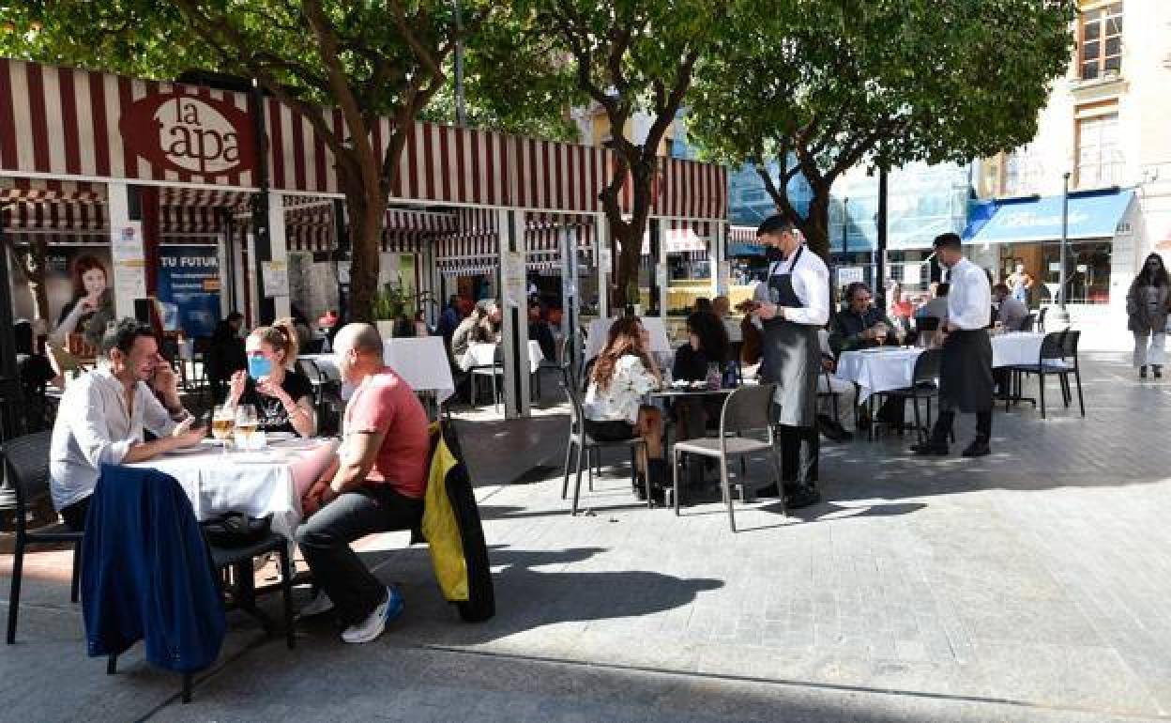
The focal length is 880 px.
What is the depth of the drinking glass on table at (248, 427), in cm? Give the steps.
Edges: (246, 405), (246, 449)
Real span ≈ 20.7 cm
Apparent span = 449 - 405 = 44 px
Distance = focal length * real span / apparent span = 880 * 20.7 / 44 = 414.0 cm
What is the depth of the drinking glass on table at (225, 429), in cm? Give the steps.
Edges: (229, 405), (225, 449)
Real span ≈ 20.5 cm
Apparent span = sqrt((229 - 225)^2 + (449 - 405)^2) = 44 px
Distance = focal length * real span / apparent span = 880 * 20.5 / 44 = 410.0 cm
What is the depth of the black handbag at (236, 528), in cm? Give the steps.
Edges: (202, 534), (271, 523)
Real span ≈ 29.8 cm
Apparent span = sqrt((271 - 202)^2 + (534 - 523)^2) = 70 px
Distance = focal length * real span / apparent span = 880 * 29.8 / 70 = 374.6 cm
